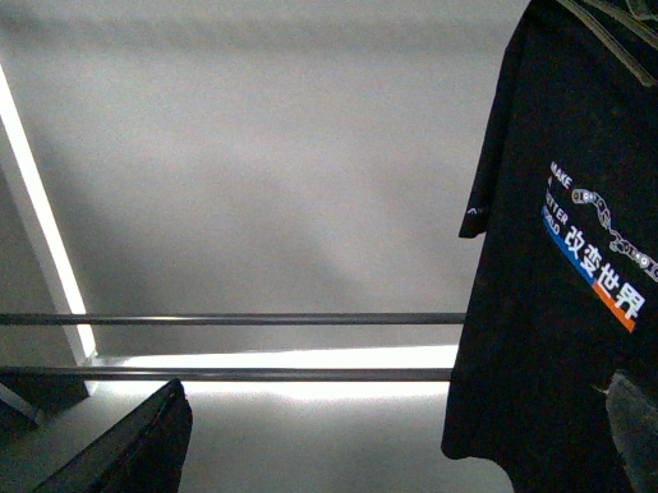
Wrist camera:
**Depth comparison between the point at (617, 124) and the point at (509, 196): which is farther?**
Probably the point at (509, 196).

**please estimate depth for the point at (593, 124)**
Approximately 53.0 cm.

**Depth comparison between the point at (506, 118) and the point at (580, 227): which is farther?**
Probably the point at (506, 118).

**Between the point at (506, 118) and the point at (539, 296), what's the distance?**
approx 24.1 cm

**What is the depth value of the point at (510, 299)?**
Roughly 73.8 cm from the viewpoint.

**Looking at this photo, what's the depth of the point at (539, 296)?**
I'd say 67.5 cm.

**Find the distance between the point at (580, 227) and the point at (510, 299).**
Approximately 19.7 cm.

